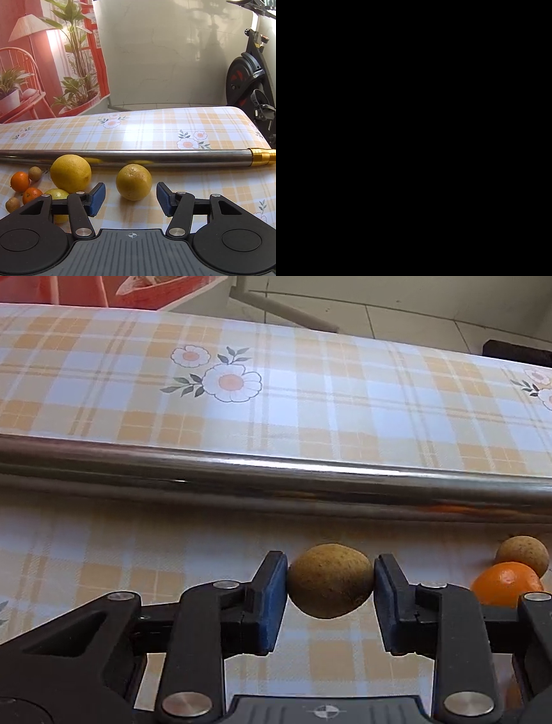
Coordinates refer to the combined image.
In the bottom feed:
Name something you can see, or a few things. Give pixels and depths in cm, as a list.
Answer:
- brown fruit (329, 580): 13.1 cm

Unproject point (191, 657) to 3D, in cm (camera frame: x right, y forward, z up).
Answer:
(-1.5, 7.8, -2.7)

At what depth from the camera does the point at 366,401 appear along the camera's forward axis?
0.312m

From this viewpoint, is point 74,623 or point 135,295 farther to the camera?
point 135,295

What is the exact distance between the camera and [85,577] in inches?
8.26

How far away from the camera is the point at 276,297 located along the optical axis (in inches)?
48.94

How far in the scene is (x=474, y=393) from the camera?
33.8cm

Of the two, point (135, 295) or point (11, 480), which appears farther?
point (135, 295)

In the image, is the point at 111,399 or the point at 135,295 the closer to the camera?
the point at 111,399

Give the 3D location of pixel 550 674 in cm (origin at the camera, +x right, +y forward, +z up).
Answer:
(4.4, 6.6, -3.0)

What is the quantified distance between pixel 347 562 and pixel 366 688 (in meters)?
0.092

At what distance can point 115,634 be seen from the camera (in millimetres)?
84

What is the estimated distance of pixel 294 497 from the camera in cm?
23.2

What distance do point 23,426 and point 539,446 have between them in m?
0.347

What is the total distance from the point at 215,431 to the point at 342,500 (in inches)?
3.55

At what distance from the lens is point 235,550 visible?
9.05 inches

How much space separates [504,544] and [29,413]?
0.283m

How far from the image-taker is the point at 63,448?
0.721 feet
